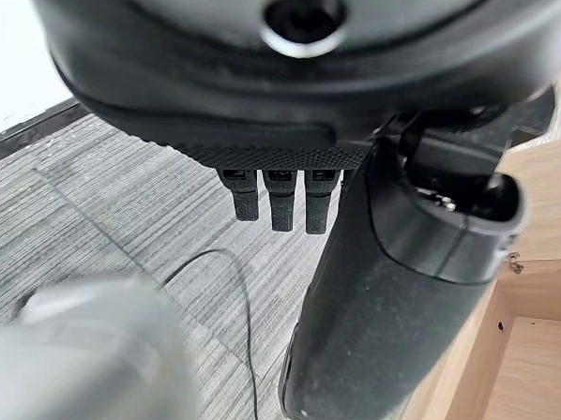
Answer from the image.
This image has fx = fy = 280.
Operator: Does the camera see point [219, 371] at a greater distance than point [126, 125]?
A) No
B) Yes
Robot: B
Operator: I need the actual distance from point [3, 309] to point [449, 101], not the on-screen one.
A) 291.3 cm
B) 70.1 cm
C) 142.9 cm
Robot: B
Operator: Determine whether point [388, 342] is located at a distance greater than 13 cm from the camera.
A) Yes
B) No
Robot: B
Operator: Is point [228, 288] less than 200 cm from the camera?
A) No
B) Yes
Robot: B
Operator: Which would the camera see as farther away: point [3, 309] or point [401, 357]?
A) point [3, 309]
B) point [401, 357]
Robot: A
